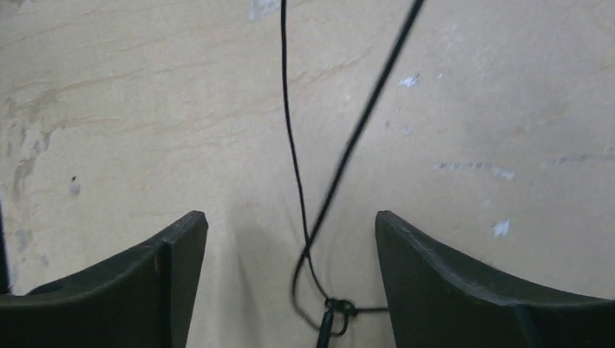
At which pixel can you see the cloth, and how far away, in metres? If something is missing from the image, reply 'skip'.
skip
The spot at column 581, row 186 is how far from the spot at column 583, row 269 in metres? Tell me briefly.
Straight line: 0.031 metres.
Point to a small knot, then give the depth in metres. If something is missing from the image, reply 'skip'.
column 336, row 305, 0.153 metres
